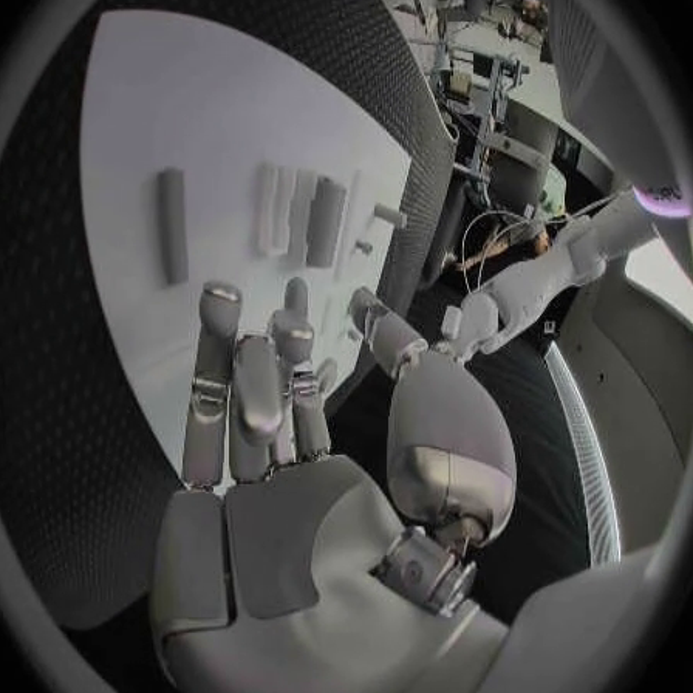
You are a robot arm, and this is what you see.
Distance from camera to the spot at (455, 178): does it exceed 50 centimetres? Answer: yes
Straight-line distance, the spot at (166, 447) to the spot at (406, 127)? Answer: 42.5 centimetres
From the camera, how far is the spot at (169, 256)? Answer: 7.9 centimetres
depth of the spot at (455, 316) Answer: 36.9 centimetres
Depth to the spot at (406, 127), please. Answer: 23.2 centimetres
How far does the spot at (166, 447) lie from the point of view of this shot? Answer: 13.0 centimetres
